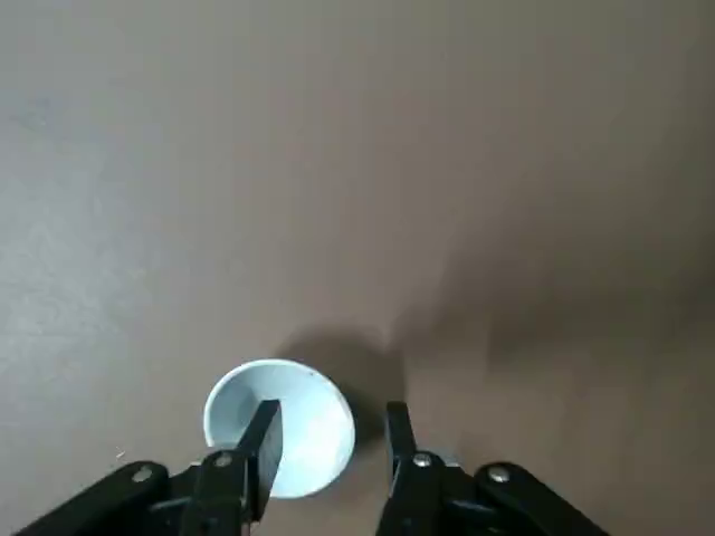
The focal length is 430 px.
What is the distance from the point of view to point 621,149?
0.555 ft

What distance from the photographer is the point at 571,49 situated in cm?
16.4

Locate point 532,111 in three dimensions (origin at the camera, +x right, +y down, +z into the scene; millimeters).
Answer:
(68, -63, 169)

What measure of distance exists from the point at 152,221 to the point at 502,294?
0.155m

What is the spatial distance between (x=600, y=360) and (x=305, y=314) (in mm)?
130

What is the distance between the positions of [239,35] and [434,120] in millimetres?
85

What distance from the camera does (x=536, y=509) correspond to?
88 mm

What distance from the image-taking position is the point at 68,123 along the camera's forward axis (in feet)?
0.604

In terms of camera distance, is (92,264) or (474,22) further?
(92,264)

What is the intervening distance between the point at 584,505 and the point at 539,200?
0.144m

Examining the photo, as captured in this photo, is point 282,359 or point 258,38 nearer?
point 258,38

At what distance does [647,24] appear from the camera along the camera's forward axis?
16.0 centimetres

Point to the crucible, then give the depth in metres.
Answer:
(315, 431), 0.189 metres

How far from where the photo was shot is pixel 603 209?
0.174 meters

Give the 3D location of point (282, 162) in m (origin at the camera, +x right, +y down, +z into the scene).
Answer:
(-0.032, -0.045, 0.180)

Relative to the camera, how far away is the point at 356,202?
0.594ft

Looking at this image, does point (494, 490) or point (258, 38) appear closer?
point (494, 490)

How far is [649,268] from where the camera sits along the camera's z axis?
0.177 meters
